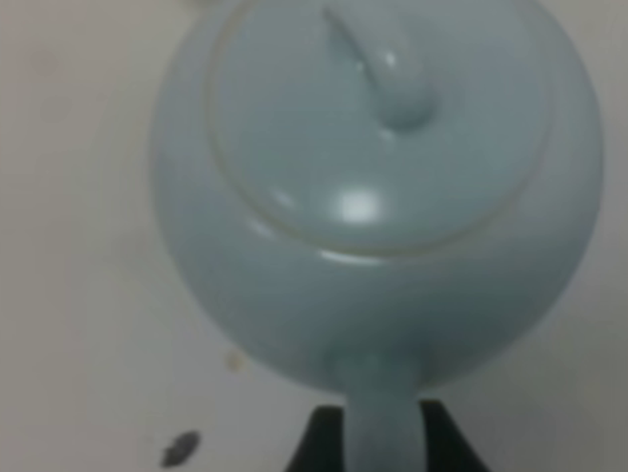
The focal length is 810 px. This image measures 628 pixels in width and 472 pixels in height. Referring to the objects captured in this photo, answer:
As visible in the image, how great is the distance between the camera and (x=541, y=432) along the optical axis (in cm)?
28.5

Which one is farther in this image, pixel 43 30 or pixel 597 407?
pixel 597 407

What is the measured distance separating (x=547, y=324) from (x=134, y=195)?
0.492 ft

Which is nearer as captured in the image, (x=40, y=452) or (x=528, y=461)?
(x=40, y=452)

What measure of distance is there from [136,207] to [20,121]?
0.04 meters

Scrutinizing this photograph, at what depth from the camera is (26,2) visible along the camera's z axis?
22.0cm

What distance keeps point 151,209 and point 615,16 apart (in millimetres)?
186

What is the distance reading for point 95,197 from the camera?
226mm

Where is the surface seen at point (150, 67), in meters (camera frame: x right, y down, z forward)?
(-0.046, -0.048, 0.233)

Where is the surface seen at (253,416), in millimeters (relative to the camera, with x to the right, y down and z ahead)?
(-18, 54, 243)

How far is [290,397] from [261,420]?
0.036ft

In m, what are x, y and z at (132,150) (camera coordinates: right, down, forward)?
(-0.051, -0.024, 0.230)

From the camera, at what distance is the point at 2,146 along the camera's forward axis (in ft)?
0.71

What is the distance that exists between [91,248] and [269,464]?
0.271ft

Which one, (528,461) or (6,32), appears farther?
(528,461)

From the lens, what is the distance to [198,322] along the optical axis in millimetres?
237

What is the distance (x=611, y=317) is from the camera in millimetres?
297

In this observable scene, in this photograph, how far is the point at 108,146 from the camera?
8.98 inches

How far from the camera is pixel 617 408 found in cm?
29.8

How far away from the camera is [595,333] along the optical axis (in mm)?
294

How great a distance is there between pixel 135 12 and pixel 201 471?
0.431ft
